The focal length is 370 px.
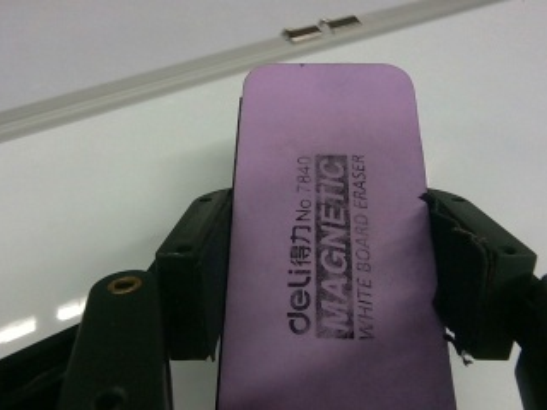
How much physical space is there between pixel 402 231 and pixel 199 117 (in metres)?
0.129

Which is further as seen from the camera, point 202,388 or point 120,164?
point 120,164

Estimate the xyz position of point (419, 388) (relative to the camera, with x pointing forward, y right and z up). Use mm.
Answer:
(71, 29, -36)

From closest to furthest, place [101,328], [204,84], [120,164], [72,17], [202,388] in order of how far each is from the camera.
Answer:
[101,328]
[202,388]
[120,164]
[204,84]
[72,17]

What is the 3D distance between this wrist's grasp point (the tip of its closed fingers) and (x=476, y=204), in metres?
0.090

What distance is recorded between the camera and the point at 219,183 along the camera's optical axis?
16.6cm

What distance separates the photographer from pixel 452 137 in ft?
0.586

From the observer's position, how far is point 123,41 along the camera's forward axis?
0.220 meters

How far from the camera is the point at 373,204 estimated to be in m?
0.086

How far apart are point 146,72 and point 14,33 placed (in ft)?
0.314

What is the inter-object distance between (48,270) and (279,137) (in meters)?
0.112

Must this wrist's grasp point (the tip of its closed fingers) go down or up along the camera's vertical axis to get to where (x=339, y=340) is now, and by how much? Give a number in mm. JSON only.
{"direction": "down", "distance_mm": 20}

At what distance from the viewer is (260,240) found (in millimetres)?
84

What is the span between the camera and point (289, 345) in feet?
0.248

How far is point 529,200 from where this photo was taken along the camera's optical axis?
0.534 ft

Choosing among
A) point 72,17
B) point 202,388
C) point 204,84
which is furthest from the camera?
point 72,17

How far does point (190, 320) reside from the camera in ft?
0.230

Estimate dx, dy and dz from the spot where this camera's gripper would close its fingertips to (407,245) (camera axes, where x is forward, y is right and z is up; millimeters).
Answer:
(-31, 15, -1)

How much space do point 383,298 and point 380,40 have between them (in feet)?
0.585

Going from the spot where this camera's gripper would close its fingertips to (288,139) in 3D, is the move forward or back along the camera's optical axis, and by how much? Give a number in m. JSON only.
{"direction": "back", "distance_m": 0.019}

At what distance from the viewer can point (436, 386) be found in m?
0.071

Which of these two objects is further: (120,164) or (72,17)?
(72,17)

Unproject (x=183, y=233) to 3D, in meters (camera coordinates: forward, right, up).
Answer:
(0.075, -0.018, -0.006)

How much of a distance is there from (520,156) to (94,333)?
194mm

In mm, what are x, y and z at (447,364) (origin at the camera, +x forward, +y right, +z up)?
(73, 35, -32)

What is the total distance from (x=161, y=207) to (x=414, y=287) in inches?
4.51

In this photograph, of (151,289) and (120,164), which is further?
(120,164)
